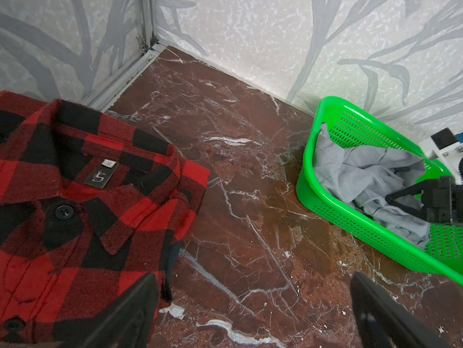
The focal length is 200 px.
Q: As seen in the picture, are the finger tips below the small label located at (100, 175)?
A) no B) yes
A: B
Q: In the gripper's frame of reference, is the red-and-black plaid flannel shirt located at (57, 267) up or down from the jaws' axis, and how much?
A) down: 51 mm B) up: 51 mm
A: A
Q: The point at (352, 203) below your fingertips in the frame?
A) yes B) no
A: B
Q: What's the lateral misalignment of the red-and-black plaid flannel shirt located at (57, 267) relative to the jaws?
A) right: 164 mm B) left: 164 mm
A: B
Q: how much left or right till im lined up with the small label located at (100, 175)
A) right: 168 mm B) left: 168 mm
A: B
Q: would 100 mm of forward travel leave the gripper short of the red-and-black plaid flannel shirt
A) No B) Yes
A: A
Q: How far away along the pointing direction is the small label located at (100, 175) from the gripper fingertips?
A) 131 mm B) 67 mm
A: A
